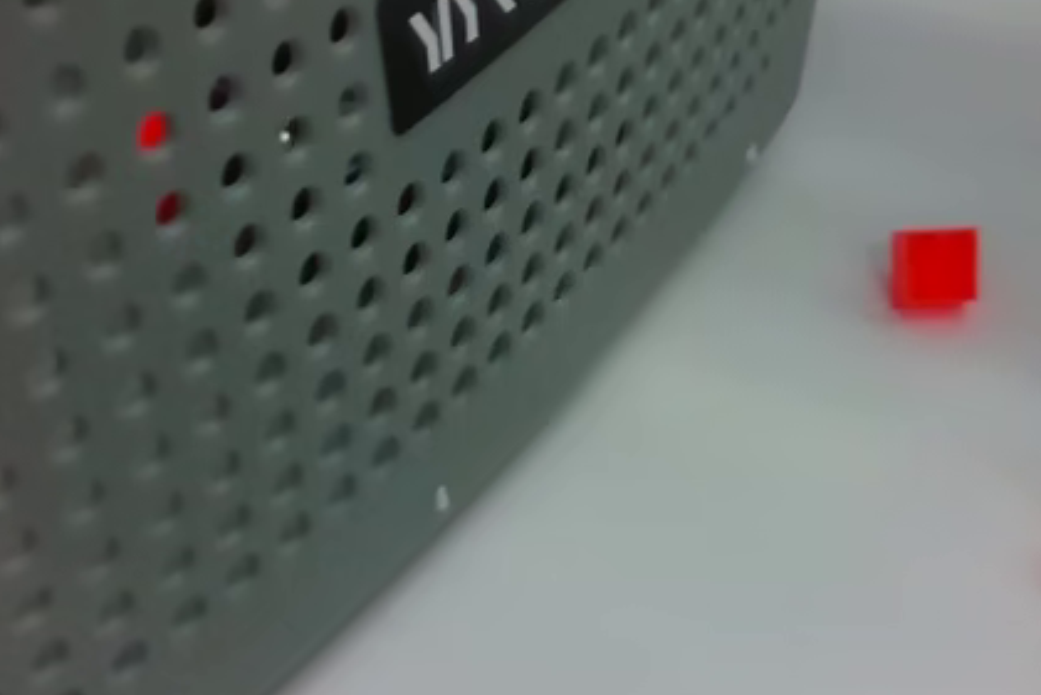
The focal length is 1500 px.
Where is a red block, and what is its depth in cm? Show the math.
Location: (935, 265)
Opposite edges: (888, 274), (980, 274)
Apparent span = 980 - 888 = 92 px
True span: about 1.8 cm
Distance from the camera = focal length * true span / apparent span = 1500 * 1.8 / 92 = 29.3 cm
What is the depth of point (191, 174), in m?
0.17
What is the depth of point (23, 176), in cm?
15.3
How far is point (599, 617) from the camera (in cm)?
26.0
